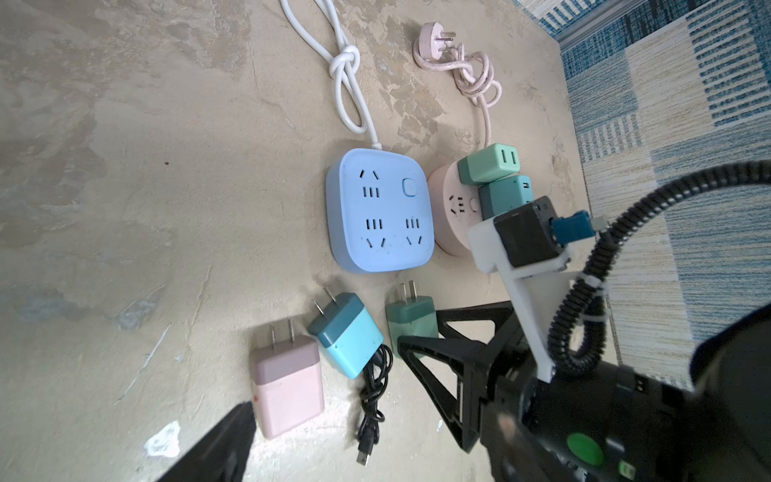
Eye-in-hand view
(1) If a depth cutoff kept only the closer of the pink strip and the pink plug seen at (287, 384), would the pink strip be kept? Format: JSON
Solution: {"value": "no"}
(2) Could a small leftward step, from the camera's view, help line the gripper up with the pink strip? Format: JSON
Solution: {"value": "no"}
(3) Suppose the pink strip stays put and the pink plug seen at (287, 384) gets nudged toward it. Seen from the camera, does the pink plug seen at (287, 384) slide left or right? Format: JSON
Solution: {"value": "right"}
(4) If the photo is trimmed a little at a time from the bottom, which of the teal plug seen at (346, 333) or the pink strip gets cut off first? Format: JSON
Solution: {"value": "the teal plug"}
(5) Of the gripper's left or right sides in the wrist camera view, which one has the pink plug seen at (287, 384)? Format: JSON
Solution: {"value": "left"}
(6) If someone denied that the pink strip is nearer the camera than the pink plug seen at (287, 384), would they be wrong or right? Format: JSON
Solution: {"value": "right"}
